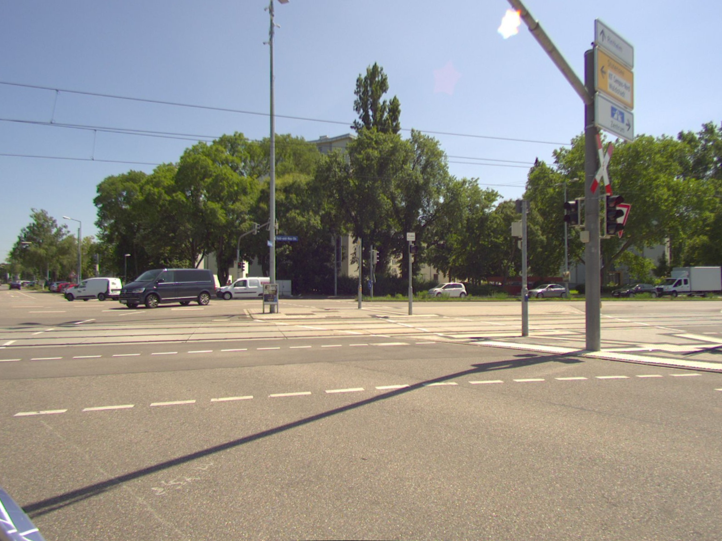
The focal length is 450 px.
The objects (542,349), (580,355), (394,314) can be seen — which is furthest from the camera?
(394,314)

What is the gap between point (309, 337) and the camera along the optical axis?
483 inches

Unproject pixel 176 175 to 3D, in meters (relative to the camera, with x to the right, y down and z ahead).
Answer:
(-19.36, -9.66, 46.65)

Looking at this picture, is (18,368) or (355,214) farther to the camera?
(355,214)

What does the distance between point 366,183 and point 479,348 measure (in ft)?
106

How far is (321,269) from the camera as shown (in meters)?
43.8

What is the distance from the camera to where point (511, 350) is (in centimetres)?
953

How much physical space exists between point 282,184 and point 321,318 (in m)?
25.8

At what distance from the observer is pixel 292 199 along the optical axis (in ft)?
130

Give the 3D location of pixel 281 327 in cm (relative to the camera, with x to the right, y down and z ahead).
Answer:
(-272, 188, 1526)

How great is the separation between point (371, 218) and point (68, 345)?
1223 inches

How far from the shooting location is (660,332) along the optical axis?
43.3ft

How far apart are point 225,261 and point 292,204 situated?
633 inches

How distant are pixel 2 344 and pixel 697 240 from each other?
2883 inches

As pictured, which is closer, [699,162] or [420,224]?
[420,224]

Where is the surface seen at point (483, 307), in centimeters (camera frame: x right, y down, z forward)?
(699, 207, 2602)

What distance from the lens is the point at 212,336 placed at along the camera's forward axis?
12326 mm

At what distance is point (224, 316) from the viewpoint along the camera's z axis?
18.7 meters

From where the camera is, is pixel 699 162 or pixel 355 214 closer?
pixel 355 214

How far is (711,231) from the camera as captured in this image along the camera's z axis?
202 feet

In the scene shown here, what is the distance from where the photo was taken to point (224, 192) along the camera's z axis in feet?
154

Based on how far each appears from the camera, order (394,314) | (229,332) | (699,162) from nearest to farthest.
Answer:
(229,332) < (394,314) < (699,162)

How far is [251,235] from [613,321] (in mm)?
30277
